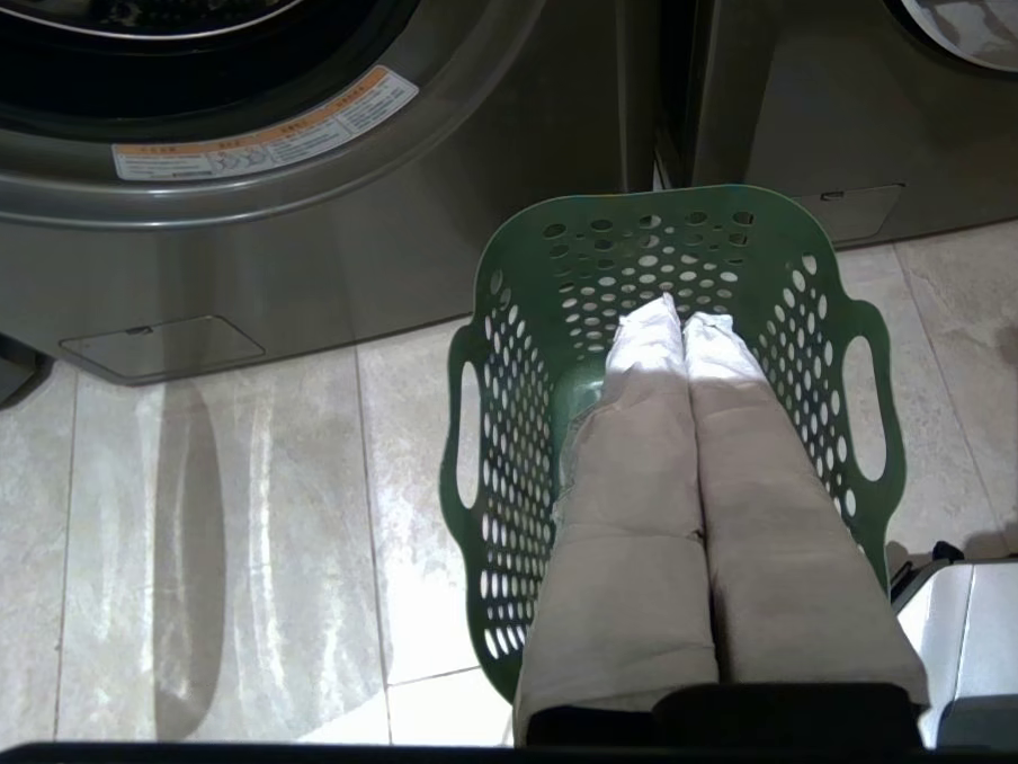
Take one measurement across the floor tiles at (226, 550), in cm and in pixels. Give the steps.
Real size ~ 32.2 cm
Edge pixels: (68, 563), (368, 540)
Size in the image = sqrt((368 - 68)**2 + (563 - 540)**2) = 301 px
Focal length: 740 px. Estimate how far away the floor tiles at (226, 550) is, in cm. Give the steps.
Distance from the camera = focal length * real size / size in the image = 740 * 32.2 / 301 = 79.2 cm
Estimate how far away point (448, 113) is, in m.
0.56
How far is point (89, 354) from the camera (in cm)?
72.7
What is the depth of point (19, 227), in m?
0.54
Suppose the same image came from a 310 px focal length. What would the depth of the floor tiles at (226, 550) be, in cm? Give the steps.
Distance from the camera = focal length * real size / size in the image = 310 * 32.2 / 301 = 33.2 cm
